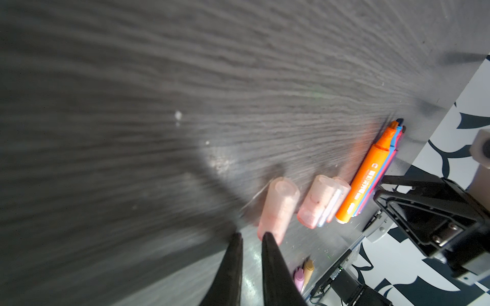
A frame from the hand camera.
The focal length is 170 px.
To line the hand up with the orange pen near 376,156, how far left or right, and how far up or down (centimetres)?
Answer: Right 12.5 centimeters, then up 0.3 centimeters.
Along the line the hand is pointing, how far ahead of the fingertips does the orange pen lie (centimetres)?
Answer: Roughly 8.3 centimeters.
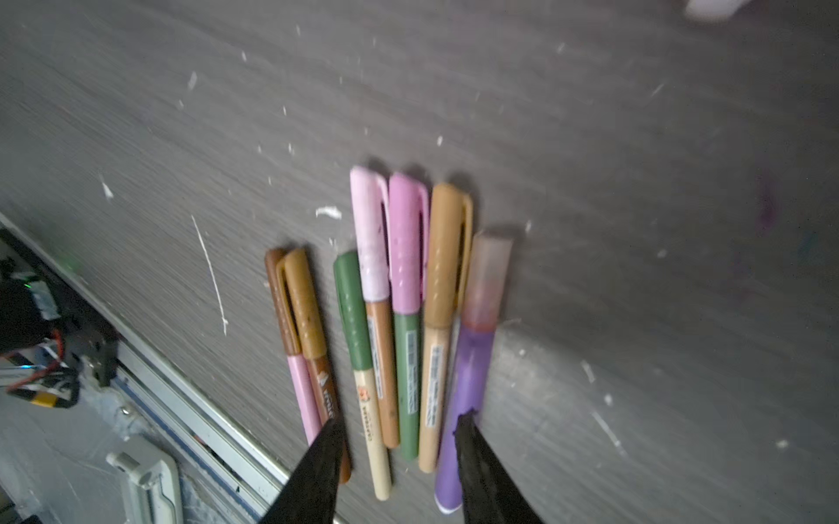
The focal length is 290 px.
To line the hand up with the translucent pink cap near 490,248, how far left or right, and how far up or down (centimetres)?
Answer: Right 3.6 centimeters, then up 4.1 centimeters.
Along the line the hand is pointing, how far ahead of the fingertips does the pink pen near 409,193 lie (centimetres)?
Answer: Roughly 6.3 centimeters.
